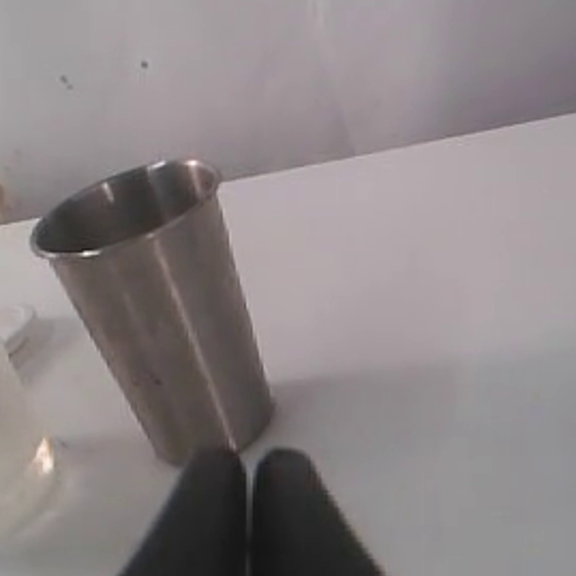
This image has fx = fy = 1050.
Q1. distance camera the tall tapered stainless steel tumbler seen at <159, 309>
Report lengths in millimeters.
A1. 436

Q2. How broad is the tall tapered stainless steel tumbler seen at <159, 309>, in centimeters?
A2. 6.9

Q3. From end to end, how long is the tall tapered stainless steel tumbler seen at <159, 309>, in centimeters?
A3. 13.6

